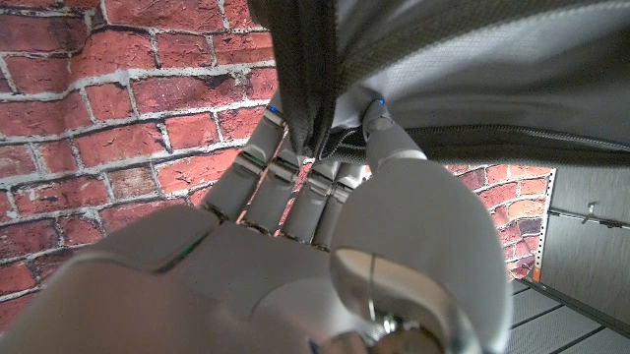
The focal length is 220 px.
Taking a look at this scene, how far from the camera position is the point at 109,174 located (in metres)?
0.427

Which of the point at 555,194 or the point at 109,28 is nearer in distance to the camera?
the point at 109,28

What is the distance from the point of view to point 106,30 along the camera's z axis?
0.368 m

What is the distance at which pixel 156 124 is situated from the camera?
407mm

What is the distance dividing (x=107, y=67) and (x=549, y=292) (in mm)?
2670

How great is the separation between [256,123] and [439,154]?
42.0cm

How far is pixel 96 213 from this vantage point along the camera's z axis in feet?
1.452

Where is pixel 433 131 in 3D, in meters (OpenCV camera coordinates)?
(0.075, -0.032, 0.144)

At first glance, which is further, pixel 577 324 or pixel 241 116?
pixel 577 324

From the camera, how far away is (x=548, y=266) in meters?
1.687

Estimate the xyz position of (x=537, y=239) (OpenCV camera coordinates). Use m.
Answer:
(0.825, 0.192, 0.825)

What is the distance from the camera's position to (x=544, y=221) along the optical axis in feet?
5.507

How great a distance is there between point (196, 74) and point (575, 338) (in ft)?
7.719

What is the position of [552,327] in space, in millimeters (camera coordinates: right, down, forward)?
(1550, 881, 1453)

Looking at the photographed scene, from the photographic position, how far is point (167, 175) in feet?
1.396

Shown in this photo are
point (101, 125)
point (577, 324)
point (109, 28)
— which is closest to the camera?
point (109, 28)

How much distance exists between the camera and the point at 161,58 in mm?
403

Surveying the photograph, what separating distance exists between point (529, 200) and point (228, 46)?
41.13 inches

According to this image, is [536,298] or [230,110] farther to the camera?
[536,298]

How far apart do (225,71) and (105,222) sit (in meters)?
0.376

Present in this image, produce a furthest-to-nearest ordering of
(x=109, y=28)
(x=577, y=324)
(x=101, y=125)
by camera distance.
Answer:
(x=577, y=324) > (x=101, y=125) > (x=109, y=28)

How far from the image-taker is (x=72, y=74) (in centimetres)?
40.3

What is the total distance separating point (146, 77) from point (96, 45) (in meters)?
0.082
